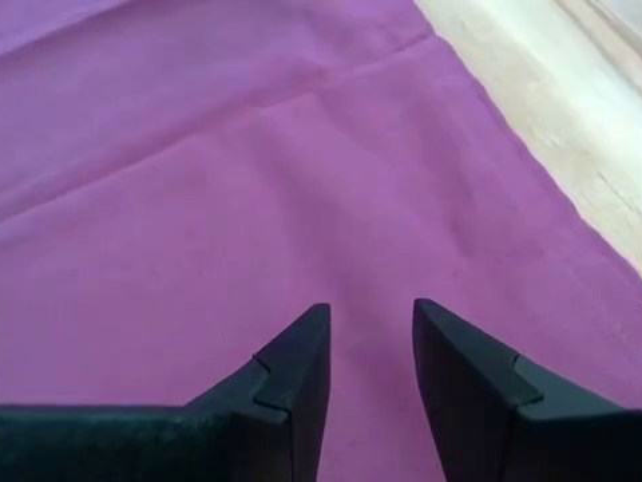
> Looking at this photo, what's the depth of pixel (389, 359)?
I'd say 15.3 cm.
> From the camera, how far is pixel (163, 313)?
Maybe 17.6 cm.
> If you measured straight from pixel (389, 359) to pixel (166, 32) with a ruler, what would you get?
The distance is about 21.9 cm.
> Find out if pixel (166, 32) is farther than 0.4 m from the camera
no
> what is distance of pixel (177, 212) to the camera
It's about 19.6 cm away.
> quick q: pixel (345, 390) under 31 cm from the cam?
yes
